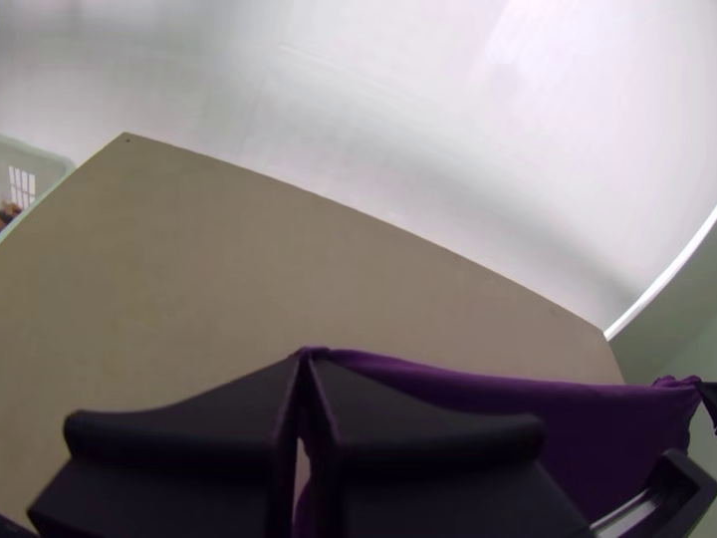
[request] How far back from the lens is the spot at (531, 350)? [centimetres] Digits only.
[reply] 52.2
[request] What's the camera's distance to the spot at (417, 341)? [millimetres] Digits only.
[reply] 406
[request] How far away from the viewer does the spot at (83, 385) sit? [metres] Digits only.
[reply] 0.189
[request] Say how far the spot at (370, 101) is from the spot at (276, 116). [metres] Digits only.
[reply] 0.147
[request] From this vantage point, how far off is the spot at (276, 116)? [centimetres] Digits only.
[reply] 48.4
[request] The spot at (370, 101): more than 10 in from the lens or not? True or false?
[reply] true
